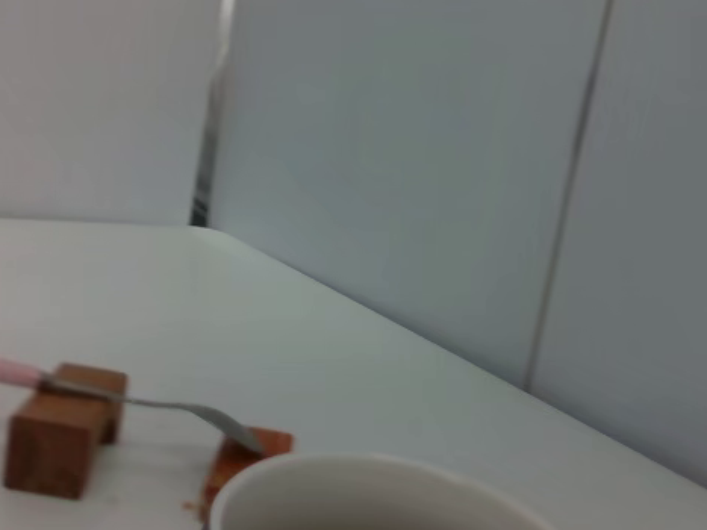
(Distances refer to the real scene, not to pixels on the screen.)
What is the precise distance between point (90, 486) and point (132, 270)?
341 mm

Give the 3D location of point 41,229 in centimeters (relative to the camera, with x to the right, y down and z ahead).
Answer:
(-25.8, -3.0, 77.2)

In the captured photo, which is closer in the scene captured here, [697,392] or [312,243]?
[697,392]

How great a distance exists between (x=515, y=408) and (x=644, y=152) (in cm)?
17.3

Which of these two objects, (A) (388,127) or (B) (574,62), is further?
(A) (388,127)

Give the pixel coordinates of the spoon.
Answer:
(34, 380)

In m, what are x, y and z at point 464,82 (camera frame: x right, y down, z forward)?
(0.078, -0.130, 0.645)

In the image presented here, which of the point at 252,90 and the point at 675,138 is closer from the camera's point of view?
the point at 675,138

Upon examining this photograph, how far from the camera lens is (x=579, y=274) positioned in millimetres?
571

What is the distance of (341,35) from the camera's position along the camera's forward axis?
2.458 feet

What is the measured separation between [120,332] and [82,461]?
207mm

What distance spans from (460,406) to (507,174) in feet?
0.541

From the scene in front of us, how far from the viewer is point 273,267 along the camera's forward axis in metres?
0.798

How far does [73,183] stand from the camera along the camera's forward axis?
81.3 cm

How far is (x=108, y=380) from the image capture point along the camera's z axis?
1.331 feet

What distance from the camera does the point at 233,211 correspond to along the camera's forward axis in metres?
0.880

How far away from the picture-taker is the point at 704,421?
0.508 metres

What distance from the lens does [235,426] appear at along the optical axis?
15.35 inches
